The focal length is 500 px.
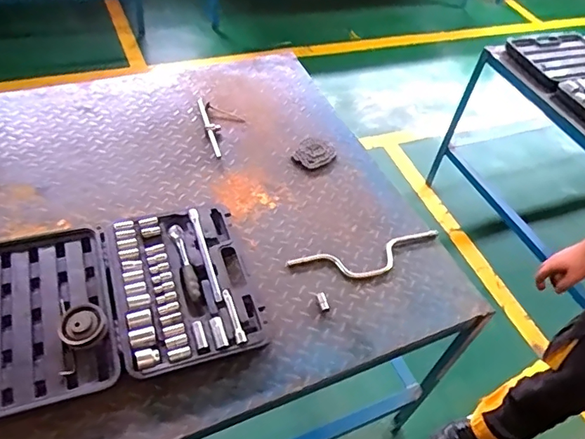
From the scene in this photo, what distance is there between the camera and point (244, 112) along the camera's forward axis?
4.554 feet

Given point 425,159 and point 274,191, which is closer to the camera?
point 274,191

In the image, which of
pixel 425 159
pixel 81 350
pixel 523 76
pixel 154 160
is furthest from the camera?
pixel 425 159

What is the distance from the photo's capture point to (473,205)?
2083 mm

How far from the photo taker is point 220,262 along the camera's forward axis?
102.0 cm

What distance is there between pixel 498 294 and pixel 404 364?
750 mm

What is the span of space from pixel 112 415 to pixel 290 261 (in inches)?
17.92

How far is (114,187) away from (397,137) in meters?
1.66

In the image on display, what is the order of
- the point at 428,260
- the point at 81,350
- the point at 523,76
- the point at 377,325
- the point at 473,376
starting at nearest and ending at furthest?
the point at 81,350
the point at 377,325
the point at 428,260
the point at 473,376
the point at 523,76

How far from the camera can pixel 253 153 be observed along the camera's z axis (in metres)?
1.29

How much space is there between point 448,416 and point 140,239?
3.482 ft

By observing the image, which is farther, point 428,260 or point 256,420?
point 256,420

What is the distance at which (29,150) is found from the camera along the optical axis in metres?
1.21

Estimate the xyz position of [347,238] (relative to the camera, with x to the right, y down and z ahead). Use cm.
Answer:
(12.5, 4.4, 113.2)

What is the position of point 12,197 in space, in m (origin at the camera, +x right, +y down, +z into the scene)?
(-0.606, -0.048, 1.084)

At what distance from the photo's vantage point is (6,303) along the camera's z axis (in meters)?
0.93

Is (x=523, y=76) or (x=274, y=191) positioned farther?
(x=523, y=76)

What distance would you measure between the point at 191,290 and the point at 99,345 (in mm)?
191

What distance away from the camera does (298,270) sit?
106.3cm

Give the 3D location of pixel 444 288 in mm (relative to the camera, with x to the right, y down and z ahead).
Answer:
(328, 149, 1066)

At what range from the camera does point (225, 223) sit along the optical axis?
1.09m

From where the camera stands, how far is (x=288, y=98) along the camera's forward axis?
147.7 centimetres

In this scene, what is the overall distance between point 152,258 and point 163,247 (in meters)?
0.03
